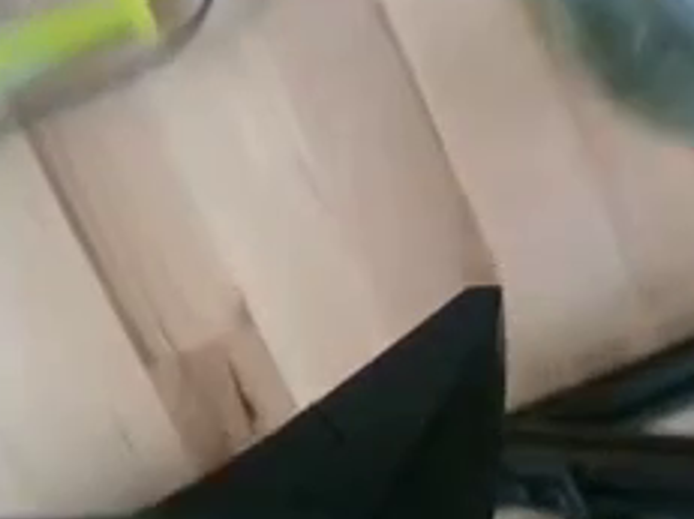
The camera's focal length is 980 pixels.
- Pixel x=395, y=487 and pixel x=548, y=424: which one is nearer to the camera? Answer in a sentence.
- Pixel x=395, y=487 is nearer the lens.
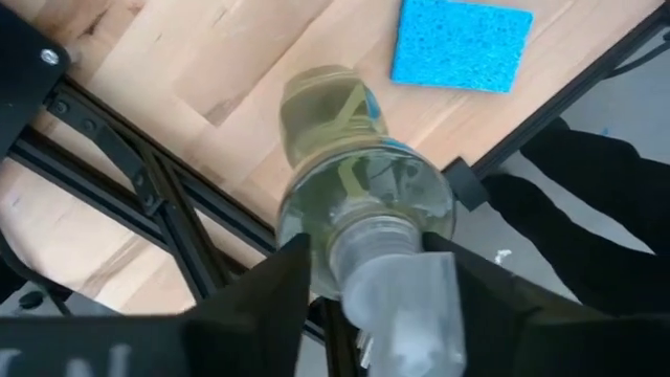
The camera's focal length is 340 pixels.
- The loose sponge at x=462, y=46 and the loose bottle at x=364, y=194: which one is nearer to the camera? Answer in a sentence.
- The loose bottle is nearer the lens.
